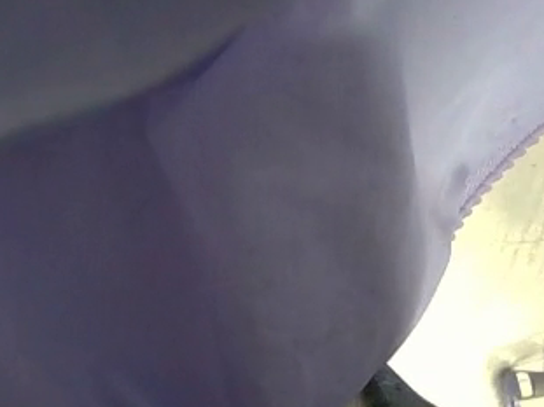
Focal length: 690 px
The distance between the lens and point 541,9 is 10.6 cm.
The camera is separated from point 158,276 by 7.3 cm.
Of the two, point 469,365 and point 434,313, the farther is point 469,365.
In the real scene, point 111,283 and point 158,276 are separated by 0.5 cm, point to point.
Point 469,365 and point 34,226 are 15.9 cm apart.
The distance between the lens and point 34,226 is 7.1 cm.
